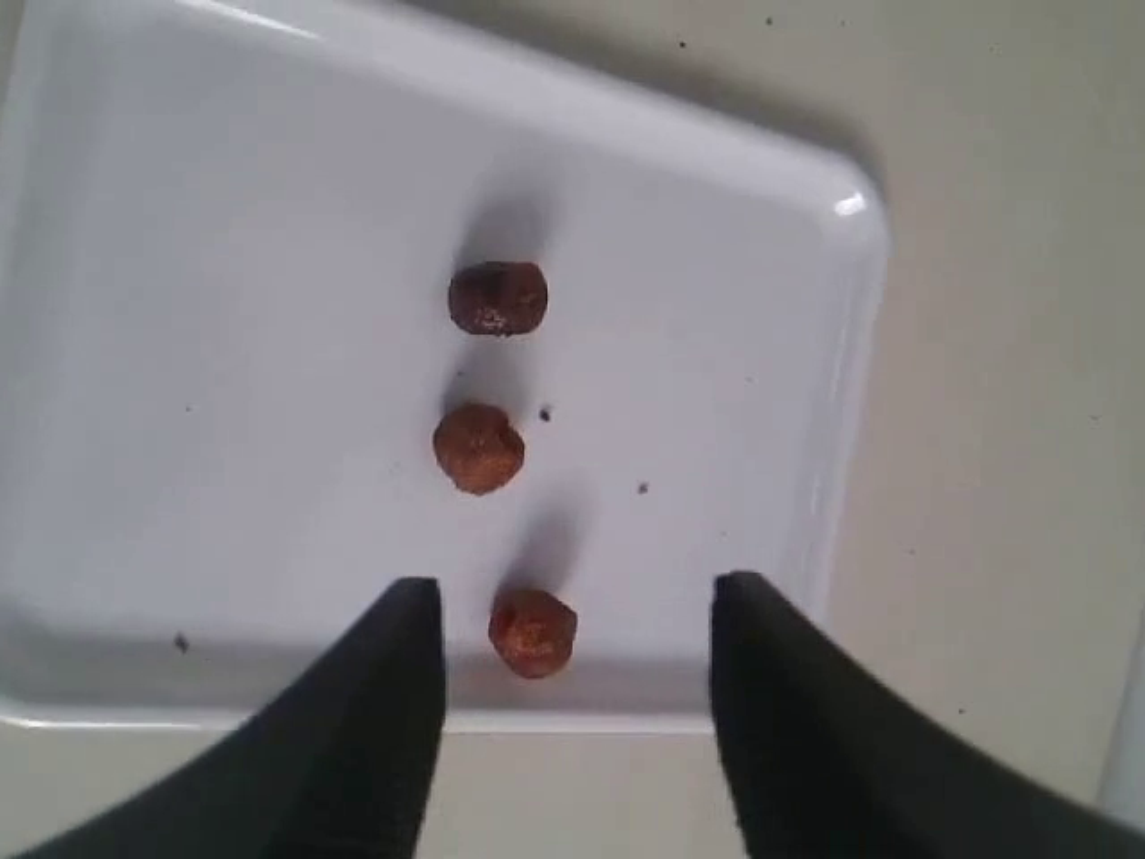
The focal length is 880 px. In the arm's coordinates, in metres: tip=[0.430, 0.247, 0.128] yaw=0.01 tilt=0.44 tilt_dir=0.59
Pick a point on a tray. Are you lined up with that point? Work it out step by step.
Tray: pixel (247, 188)
Where the gripper would land: (384, 451)
Error right in the picture ≈ -0.035 m
Error up in the picture ≈ 0.070 m
Picture right, in the arm's axes = (cos(yaw), sin(yaw)) = (cos(0.01), sin(0.01)) = (1.000, 0.010)
Picture up, in the arm's axes = (-sin(yaw), cos(yaw)) = (-0.010, 1.000)
Move = error right · picture right + error up · picture up = -0.035 · (1.000, 0.010) + 0.070 · (-0.010, 1.000) = (-0.036, 0.070) m
New position = tip + move = (0.430, 0.247) + (-0.036, 0.070) = (0.394, 0.317) m
Distance to move = √((-0.036)² + 0.070²) = 0.079 m
Lined up (within 0.02 m)? 0.079 ≥ 0.02, so no
